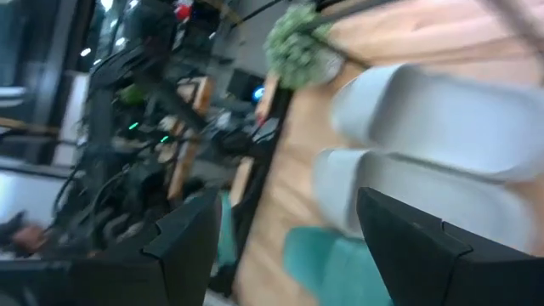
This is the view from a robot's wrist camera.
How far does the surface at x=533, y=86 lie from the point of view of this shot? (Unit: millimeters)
268 mm
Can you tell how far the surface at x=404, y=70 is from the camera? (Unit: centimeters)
28.1 cm
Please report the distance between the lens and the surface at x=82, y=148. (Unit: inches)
18.6 in
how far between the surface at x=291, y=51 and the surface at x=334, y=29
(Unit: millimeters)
172 mm
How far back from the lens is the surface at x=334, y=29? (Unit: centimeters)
58.6 cm
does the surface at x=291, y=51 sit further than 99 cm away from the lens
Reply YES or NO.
NO
